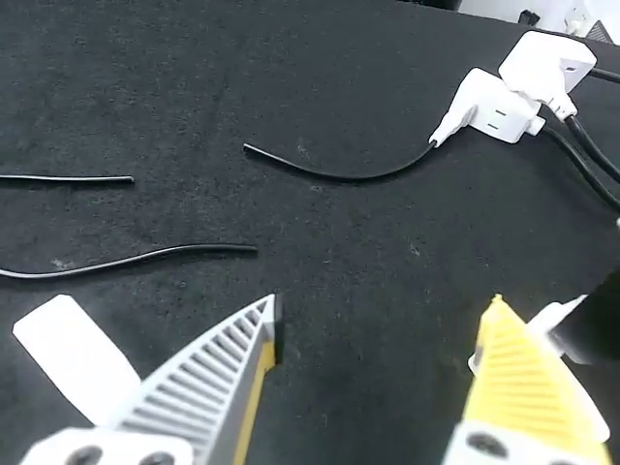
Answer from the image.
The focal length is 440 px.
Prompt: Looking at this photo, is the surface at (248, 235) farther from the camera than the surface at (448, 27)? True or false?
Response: False.

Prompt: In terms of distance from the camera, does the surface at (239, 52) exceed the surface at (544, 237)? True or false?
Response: True.

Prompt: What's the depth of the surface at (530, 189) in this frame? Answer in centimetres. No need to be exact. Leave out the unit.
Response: 26

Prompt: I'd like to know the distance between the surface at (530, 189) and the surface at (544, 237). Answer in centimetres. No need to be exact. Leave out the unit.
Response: 3

